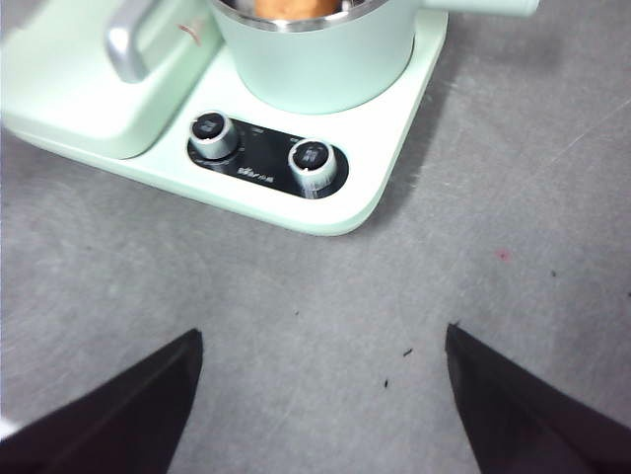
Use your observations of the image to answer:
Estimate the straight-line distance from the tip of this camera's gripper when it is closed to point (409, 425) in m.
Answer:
0.21

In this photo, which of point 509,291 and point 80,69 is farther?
point 80,69

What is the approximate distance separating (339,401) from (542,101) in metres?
0.32

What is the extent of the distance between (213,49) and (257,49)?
0.334 feet

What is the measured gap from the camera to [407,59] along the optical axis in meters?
0.36

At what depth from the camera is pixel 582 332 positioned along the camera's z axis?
31.3 cm

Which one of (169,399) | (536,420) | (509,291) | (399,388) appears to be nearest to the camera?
(536,420)

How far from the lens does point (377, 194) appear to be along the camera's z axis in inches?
12.71

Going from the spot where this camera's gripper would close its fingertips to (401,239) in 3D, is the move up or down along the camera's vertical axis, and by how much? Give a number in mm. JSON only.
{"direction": "up", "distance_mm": 26}

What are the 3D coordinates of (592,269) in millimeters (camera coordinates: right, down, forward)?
(199, 25, 332)

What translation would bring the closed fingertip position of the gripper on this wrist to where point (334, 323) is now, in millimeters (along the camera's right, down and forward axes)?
(8, 37, 214)

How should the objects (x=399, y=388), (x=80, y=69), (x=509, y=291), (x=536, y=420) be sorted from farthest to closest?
(x=80, y=69) > (x=509, y=291) > (x=399, y=388) > (x=536, y=420)

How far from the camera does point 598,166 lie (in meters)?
0.37

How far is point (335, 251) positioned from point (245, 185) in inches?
3.56

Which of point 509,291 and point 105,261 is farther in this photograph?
point 105,261

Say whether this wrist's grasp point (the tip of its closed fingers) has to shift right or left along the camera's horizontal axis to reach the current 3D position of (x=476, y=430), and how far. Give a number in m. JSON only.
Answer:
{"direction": "right", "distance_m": 0.034}

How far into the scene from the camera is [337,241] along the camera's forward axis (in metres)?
0.37

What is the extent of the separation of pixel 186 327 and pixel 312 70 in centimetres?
21.6

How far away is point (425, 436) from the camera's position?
29.6 centimetres

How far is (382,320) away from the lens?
1.096ft

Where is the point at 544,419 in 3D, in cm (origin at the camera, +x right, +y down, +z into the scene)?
(3.8, 3.2, 7.7)

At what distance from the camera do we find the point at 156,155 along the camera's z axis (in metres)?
0.36

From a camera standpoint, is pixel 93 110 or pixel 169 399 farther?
pixel 93 110

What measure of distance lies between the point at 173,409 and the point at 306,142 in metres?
0.25

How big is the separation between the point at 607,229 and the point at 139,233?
0.39 metres

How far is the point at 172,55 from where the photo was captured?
0.36 metres

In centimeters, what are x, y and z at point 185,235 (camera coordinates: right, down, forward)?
(-12.0, 0.0, 38.8)
